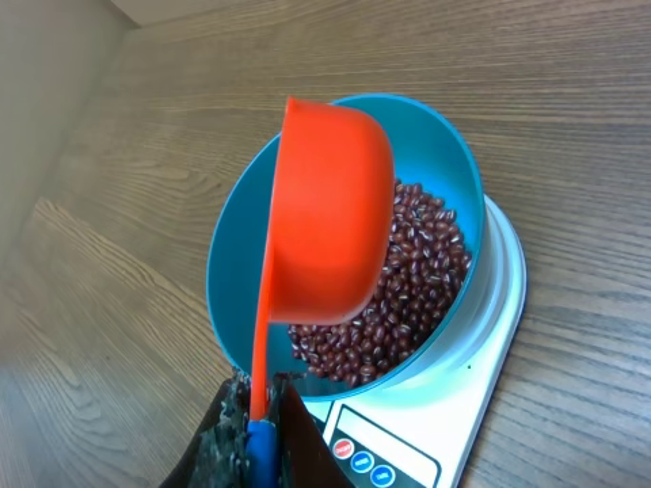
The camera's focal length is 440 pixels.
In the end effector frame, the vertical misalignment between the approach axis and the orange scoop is 32 mm up.
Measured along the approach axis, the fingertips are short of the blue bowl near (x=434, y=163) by 175 mm.
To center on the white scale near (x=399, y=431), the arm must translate right.
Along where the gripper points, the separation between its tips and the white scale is 110 mm.
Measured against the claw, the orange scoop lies right.
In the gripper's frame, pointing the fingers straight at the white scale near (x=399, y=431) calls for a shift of 72 mm to the right and 130 mm down.
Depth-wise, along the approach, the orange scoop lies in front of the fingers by 10 mm.
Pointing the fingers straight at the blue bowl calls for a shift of 92 mm to the right and 8 mm up.
